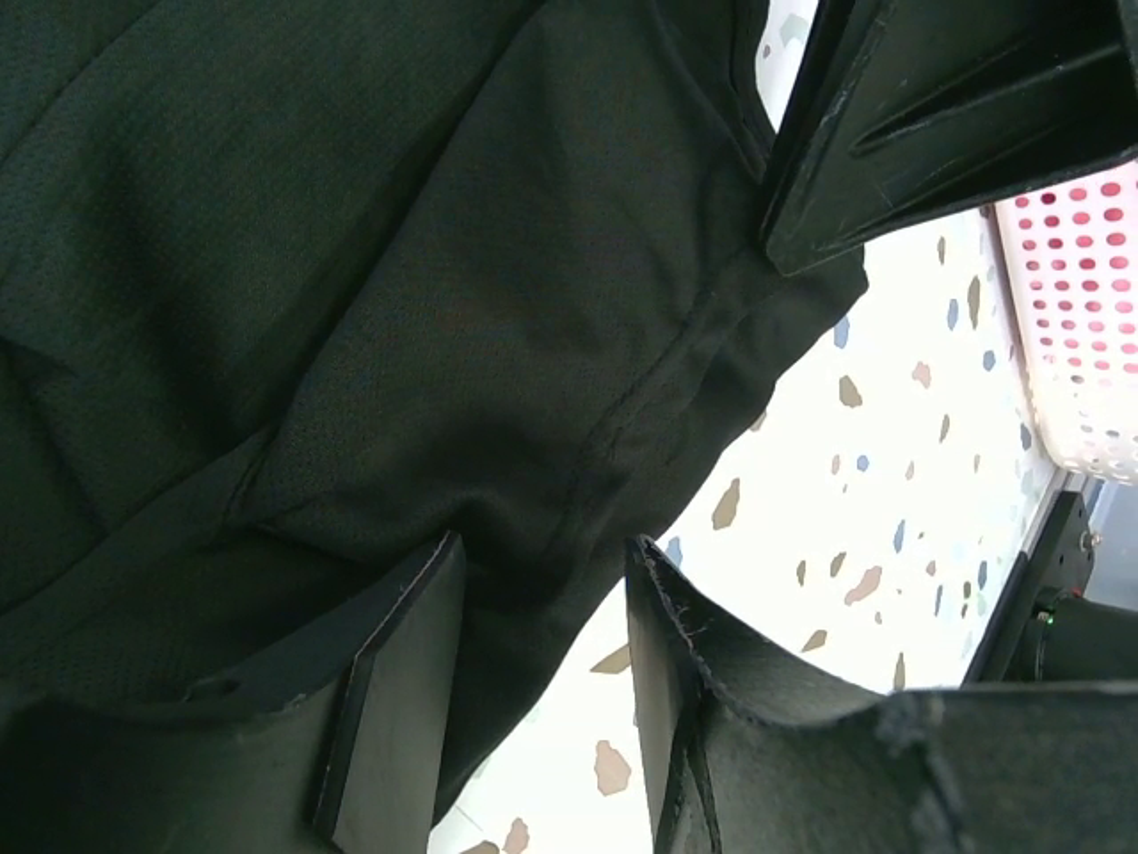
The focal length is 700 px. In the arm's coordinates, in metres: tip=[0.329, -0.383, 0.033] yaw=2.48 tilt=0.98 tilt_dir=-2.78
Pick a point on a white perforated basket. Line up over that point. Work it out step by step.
White perforated basket: pixel (1069, 235)
Spot straight below the gripper: (514, 538)
Error right in the picture ≈ 0.286 m
Error up in the picture ≈ 0.106 m
Picture right, in the arm's axes = (cos(yaw), sin(yaw)) = (cos(2.48), sin(2.48)) = (-0.789, 0.614)
Picture up, in the arm's axes = (-sin(yaw), cos(yaw)) = (-0.614, -0.789)
Move = error right × picture right + error up × picture up = 0.286 × (-0.789, 0.614) + 0.106 × (-0.614, -0.789) = (-0.291, 0.092) m
Goal = tip + move = (0.329, -0.383) + (-0.291, 0.092) = (0.038, -0.291) m
Distance to move = √((-0.291)² + 0.092²) = 0.305 m
Already lined up (within 0.02 m)? 0.305 ≥ 0.02, so no
